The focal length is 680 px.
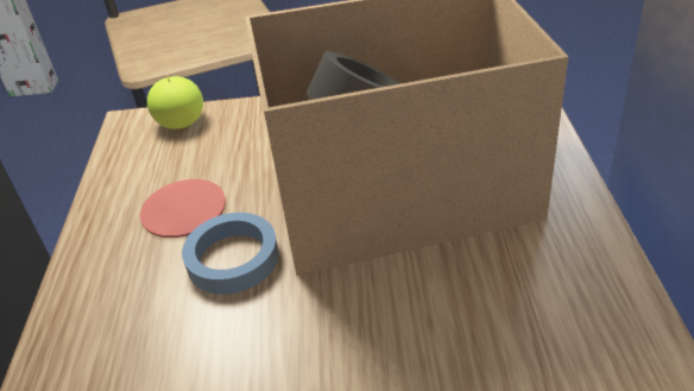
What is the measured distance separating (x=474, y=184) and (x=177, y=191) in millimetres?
387

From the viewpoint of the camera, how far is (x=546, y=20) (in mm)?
2716

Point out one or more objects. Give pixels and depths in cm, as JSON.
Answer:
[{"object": "coaster", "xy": [182, 207], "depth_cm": 86.0}]

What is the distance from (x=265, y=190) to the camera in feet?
2.874

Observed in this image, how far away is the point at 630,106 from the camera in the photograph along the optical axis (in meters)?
1.087

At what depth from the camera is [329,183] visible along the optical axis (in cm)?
68.7

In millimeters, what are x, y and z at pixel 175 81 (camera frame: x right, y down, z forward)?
(-241, -161, 964)

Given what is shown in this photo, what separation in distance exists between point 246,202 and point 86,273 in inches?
7.79

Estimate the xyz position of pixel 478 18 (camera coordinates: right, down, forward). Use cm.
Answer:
(16.3, -22.0, 82.1)

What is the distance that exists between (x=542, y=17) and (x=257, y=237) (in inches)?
89.88

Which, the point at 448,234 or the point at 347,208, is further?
the point at 448,234

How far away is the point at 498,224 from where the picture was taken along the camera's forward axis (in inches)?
30.59

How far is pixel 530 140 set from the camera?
70.5 centimetres

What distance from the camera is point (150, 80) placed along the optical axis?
171.6 centimetres

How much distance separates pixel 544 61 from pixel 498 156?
4.57 inches

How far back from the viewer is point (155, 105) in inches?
37.59
